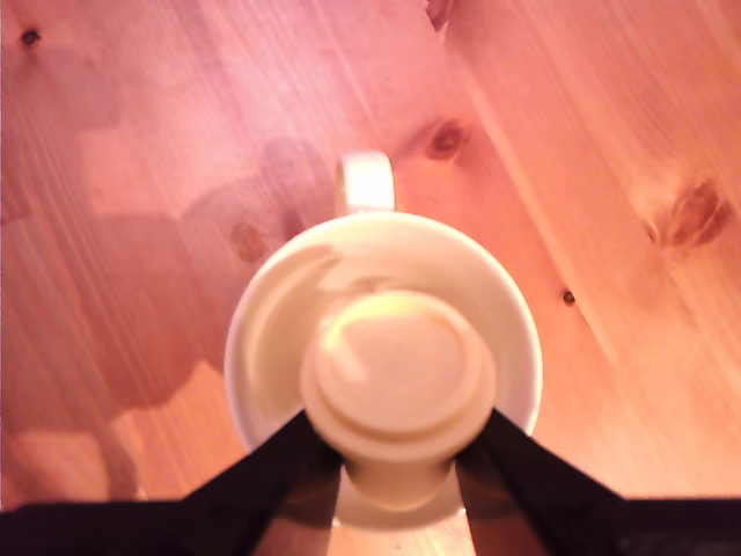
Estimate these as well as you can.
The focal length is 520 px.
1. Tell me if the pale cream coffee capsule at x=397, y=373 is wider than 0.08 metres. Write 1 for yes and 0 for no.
0
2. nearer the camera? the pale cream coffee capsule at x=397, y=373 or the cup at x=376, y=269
pale cream coffee capsule
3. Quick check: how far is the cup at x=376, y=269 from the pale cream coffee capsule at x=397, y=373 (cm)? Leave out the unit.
7.5
